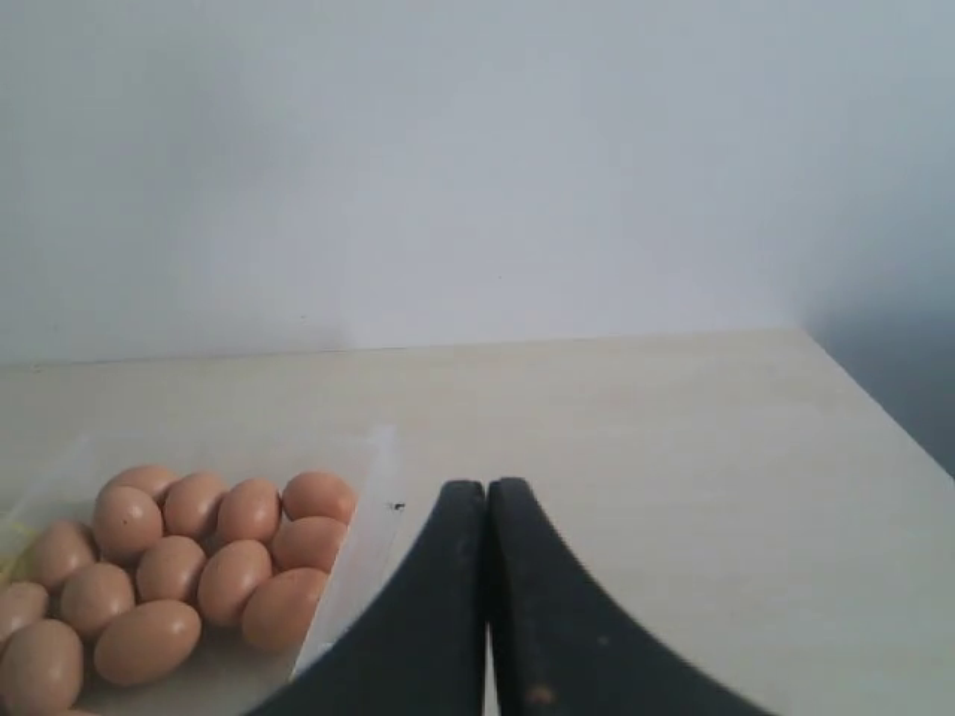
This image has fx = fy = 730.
(1) In your own frame, how far and which ways do you need to move to touch the brown egg at x=154, y=637 in mm? Roughly is fine. Number only. Positive means left and down and forward.
Solution: (182, 239, 237)
(2) Aligning with the box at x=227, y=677. Lateral correction? Vertical correction in mm? Roughly is fine. Number only. Count left and down as positive.
Solution: (149, 282)
(3) Along the approach direction, how far is the box past the fingertips in mm? Roughly is fine. Number only.
Solution: 249
